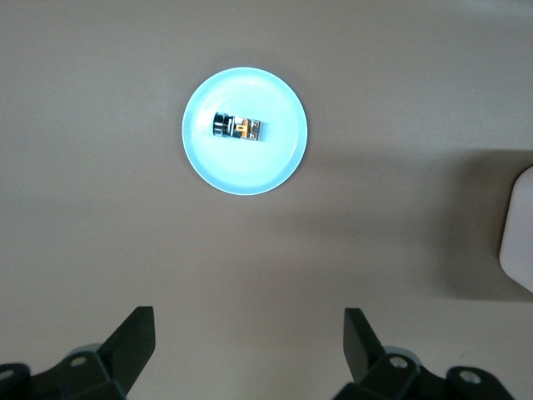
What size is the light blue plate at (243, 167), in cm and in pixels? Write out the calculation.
Real size: about 18.4 cm
Edges: (244, 67), (244, 194)
Size in pixels = 194 - 67 = 127 px
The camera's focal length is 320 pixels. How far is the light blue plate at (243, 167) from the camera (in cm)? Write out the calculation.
Depth = focal length * real size / size in pixels = 320 * 18.4 / 127 = 46.4 cm
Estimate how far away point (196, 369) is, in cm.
57.8
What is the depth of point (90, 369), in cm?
10.0
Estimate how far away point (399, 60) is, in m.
0.47
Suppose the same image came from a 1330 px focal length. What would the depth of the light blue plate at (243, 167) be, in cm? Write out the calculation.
Depth = focal length * real size / size in pixels = 1330 * 18.4 / 127 = 192.7 cm
